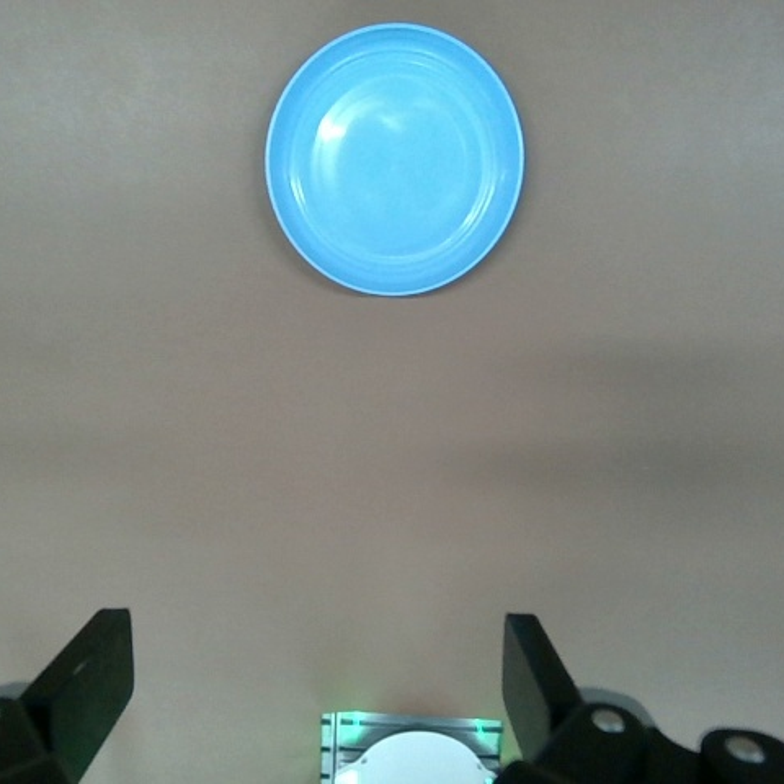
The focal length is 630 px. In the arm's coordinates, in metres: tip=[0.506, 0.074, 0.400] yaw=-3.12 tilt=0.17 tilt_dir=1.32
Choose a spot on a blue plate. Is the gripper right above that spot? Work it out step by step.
Blue plate: at (396, 142)
Where the gripper would land: (369, 332)
Offset right in the image ~ 0.023 m
Offset up in the image ~ 0.155 m
Image right, in the arm's axes = (cos(yaw), sin(yaw)) = (cos(-3.12), sin(-3.12)) = (-1.000, -0.022)
Image up, in the arm's axes = (-sin(yaw), cos(yaw)) = (0.022, -1.000)
Move = offset right * image right + offset up * image up = 0.023 * (-1.000, -0.022) + 0.155 * (0.022, -1.000) = (-0.020, -0.156) m
New position = tip + move = (0.506, 0.074) + (-0.020, -0.156) = (0.486, -0.082) m
Distance to move = sqrt((-0.020)**2 + (-0.156)**2) = 0.157 m
Lined up (within 0.02 m)? 0.157 >= 0.02, so no
